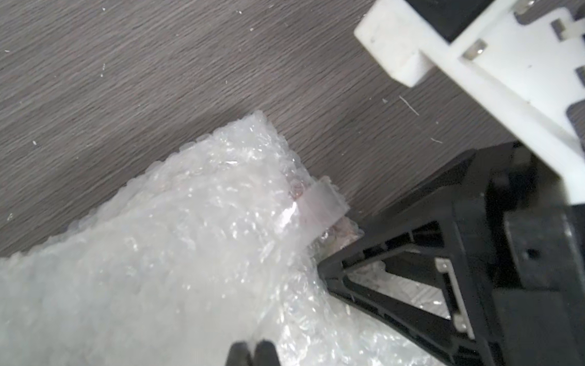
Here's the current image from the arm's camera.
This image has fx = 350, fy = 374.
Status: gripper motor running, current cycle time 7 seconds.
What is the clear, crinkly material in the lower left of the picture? bubble wrap
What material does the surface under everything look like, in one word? Wood
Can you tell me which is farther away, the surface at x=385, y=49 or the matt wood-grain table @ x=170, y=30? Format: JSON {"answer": "matt wood-grain table @ x=170, y=30"}
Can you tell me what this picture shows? A black robot gripper finger and a white plastic part are beside a piece of clear bubble wrap on a dark wood-grain surface.
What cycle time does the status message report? 7 seconds
